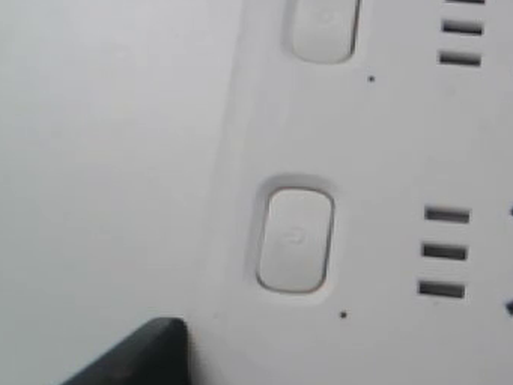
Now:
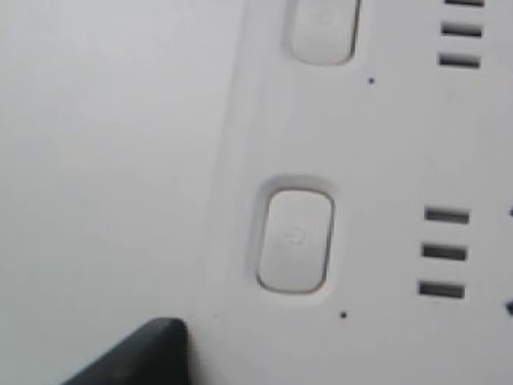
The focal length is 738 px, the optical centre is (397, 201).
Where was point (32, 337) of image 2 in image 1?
[35, 336]
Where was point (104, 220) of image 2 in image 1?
[106, 219]
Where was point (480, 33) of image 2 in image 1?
[481, 31]
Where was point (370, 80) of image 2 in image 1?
[370, 78]
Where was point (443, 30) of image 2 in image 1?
[443, 28]
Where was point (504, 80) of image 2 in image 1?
[505, 78]
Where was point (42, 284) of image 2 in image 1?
[45, 283]
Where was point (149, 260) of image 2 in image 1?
[151, 259]
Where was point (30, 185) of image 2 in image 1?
[33, 185]
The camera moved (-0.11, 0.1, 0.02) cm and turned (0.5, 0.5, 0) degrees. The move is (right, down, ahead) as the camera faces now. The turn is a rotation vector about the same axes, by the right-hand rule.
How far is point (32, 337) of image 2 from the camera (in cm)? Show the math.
Same point in image 1: (35, 336)
Lens distortion: small
Without the rotation = (35, 336) rotated by (-0.5, -0.5, 0) degrees = (26, 343)
Shift in x = 26 - 32 = -6 px, too small to triangulate
Depth ≈ 14.1 cm
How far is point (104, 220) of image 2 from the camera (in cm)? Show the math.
Same point in image 1: (106, 219)
Lens distortion: small
Without the rotation = (106, 219) rotated by (-0.5, -0.5, 0) degrees = (98, 226)
Shift in x = 98 - 104 = -6 px, too small to triangulate
Depth ≈ 14.9 cm
